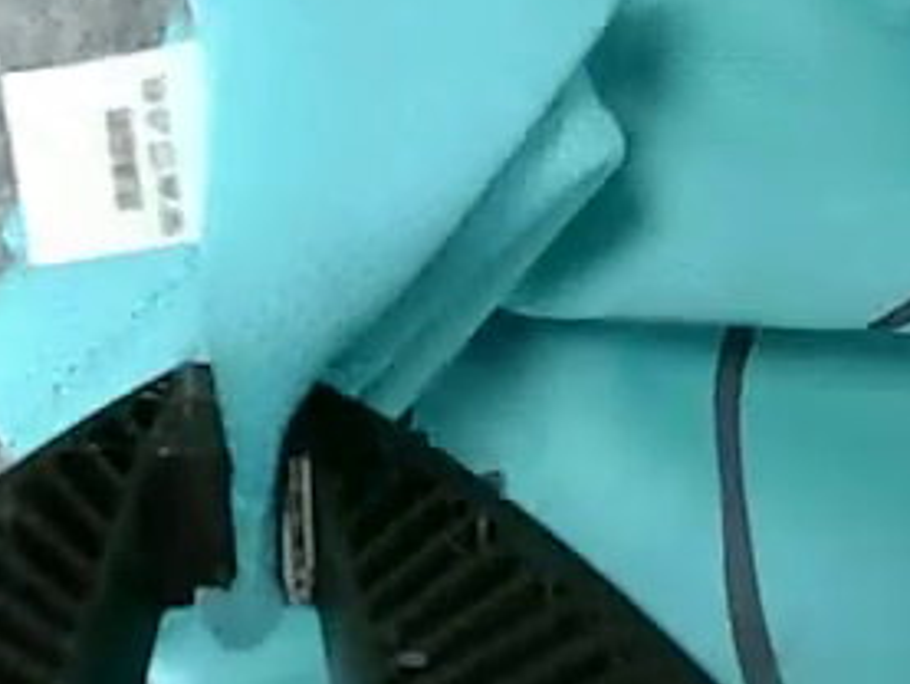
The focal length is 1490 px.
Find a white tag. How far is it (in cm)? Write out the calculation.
Pixel: (103, 156)
Edges: (94, 60), (127, 252)
Size in the image = √((127 - 94)² + (252 - 60)²) = 195 px
Real size ≈ 1.9 cm
Distance from the camera = focal length × real size / size in the image = 1490 × 1.9 / 195 = 14.5 cm
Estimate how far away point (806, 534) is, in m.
0.14
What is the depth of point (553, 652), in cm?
9.6
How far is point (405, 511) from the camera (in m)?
0.11
